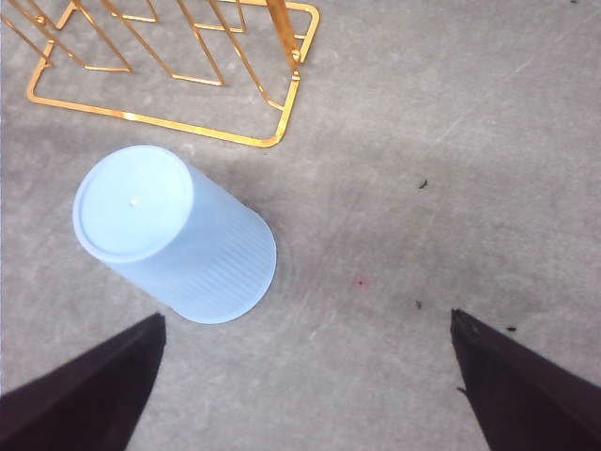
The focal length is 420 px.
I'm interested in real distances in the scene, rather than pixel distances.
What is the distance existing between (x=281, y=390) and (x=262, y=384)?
0.040 ft

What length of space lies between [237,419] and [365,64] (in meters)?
0.26

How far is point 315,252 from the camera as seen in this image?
282 mm

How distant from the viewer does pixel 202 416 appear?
0.26m

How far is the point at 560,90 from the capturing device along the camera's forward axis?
292mm

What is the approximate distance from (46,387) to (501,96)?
309 mm

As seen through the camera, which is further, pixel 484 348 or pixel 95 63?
pixel 95 63

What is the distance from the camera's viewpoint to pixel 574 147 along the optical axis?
27.8 cm

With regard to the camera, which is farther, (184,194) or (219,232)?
(219,232)

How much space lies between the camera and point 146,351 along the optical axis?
10.8 cm

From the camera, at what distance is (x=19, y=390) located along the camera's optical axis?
0.08 m

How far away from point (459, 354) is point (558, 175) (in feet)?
0.68

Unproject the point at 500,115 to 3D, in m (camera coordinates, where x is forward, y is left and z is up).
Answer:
(0.293, -0.132, 0.075)

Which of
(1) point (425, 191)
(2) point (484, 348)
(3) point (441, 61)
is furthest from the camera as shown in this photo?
(3) point (441, 61)

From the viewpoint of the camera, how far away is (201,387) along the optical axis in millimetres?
265

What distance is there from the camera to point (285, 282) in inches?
10.98

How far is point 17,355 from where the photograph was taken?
0.29 metres

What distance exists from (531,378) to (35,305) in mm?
320

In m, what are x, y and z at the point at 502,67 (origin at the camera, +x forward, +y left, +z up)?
(0.305, -0.139, 0.112)

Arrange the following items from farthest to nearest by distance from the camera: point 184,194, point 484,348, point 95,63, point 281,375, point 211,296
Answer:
point 95,63
point 281,375
point 211,296
point 184,194
point 484,348

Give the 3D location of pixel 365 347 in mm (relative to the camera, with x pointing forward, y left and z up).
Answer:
(258, -35, -75)

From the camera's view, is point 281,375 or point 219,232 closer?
point 219,232

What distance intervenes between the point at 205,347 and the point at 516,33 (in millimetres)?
311
